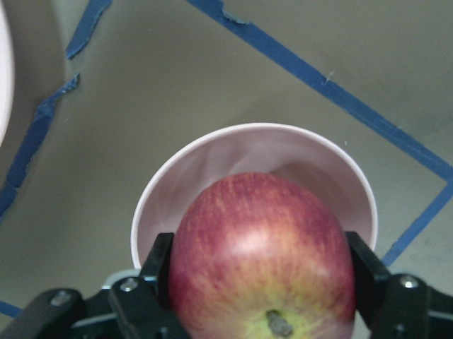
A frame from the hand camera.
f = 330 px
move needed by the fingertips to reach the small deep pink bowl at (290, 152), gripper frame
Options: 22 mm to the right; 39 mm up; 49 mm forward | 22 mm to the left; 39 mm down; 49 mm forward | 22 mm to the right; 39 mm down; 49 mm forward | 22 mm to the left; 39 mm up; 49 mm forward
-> 22 mm to the right; 39 mm up; 49 mm forward
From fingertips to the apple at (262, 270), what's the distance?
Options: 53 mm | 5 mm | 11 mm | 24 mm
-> 53 mm
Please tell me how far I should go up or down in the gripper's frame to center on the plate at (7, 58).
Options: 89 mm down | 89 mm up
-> 89 mm up
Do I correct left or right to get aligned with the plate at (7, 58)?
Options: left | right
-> left
